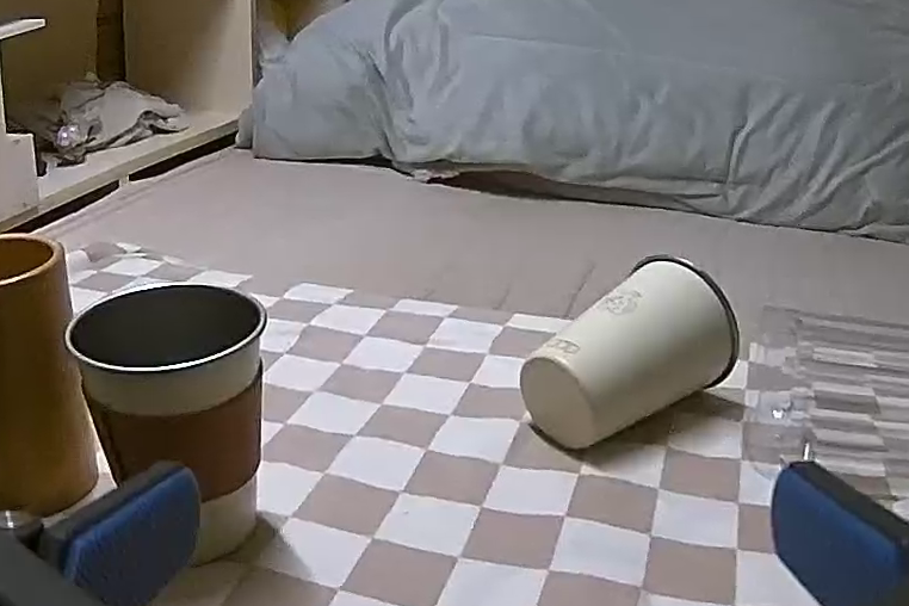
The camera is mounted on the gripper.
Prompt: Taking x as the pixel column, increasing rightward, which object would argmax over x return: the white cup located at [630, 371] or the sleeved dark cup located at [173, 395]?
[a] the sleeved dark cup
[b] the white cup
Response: [b] the white cup

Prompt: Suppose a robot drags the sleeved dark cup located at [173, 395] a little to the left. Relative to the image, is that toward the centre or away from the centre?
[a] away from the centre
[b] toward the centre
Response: [a] away from the centre

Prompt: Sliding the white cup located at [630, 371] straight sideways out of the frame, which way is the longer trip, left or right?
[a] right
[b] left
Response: [b] left

